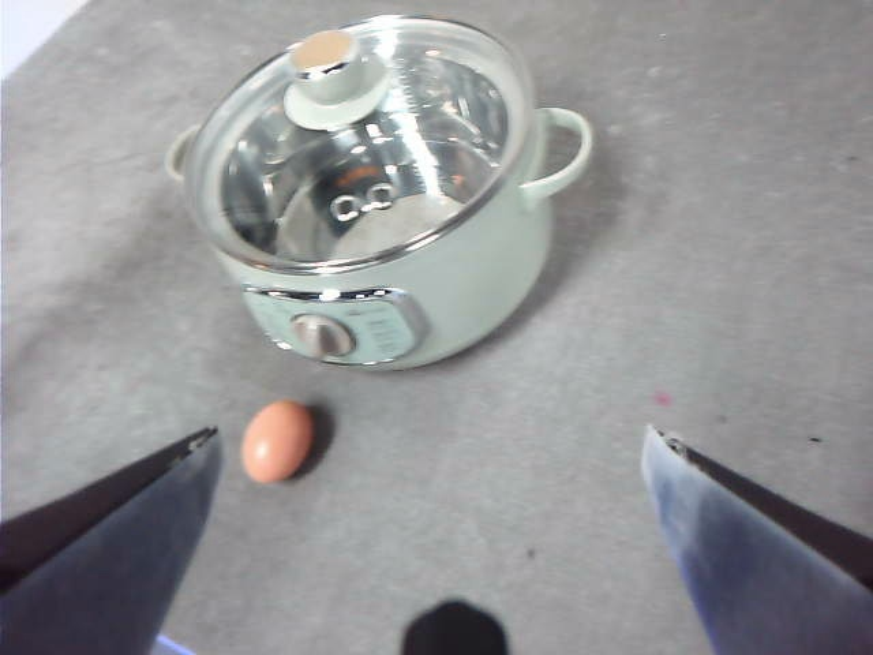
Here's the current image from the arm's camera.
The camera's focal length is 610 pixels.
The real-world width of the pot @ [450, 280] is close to 246 mm.
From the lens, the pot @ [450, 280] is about 371 mm away.
